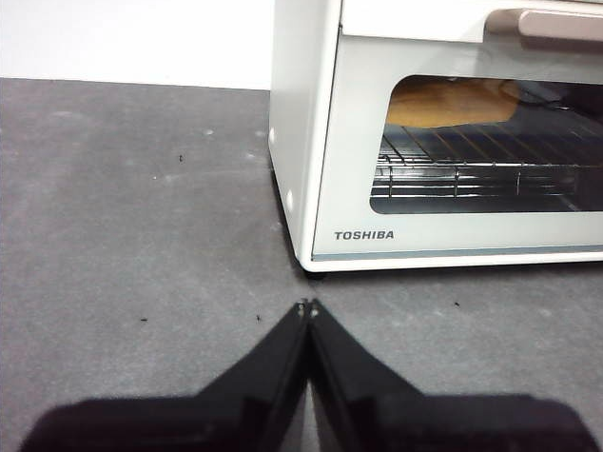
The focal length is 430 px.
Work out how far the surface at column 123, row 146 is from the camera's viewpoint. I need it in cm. 48.4 cm
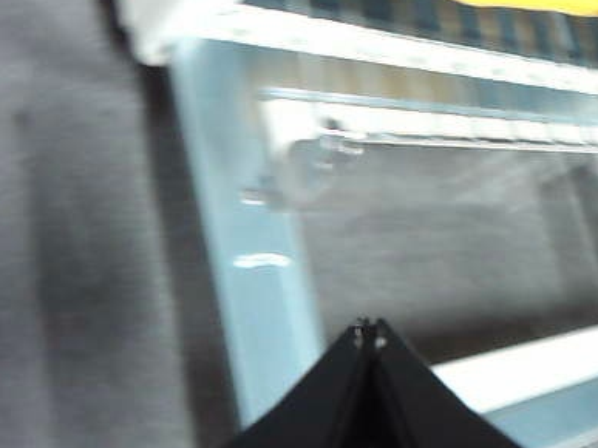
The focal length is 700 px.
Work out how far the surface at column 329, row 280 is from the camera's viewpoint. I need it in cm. 28.8 cm
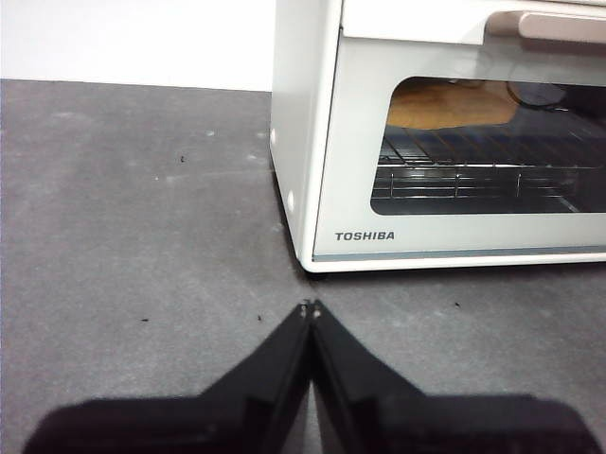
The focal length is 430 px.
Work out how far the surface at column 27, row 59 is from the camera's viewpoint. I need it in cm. 62.5 cm
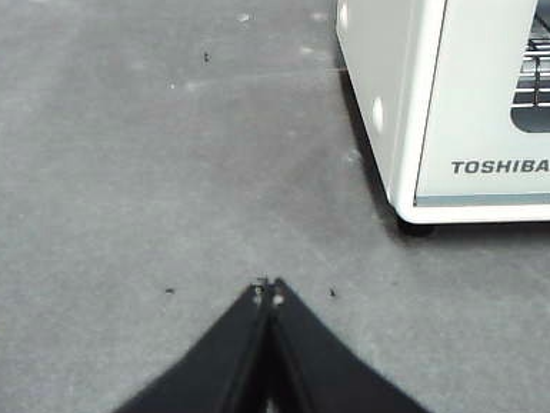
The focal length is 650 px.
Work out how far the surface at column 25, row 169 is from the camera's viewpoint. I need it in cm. 35.9 cm
